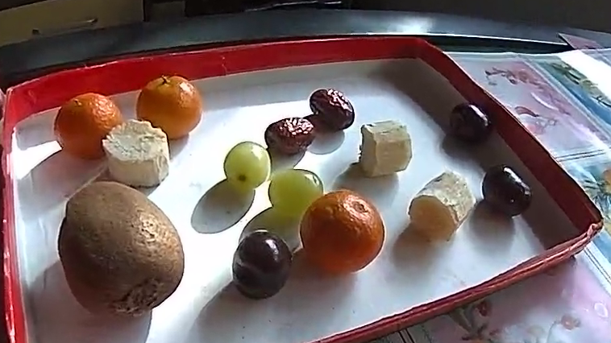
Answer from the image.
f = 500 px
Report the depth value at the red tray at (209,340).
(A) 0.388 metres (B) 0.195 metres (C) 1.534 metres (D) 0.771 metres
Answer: B
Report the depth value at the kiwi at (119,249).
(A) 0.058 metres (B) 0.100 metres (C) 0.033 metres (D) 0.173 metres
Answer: D
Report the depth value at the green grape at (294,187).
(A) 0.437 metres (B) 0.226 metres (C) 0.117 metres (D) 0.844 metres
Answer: B
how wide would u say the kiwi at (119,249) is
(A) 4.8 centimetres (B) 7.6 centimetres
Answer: A
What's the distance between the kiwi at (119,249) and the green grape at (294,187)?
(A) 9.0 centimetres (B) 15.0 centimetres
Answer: A
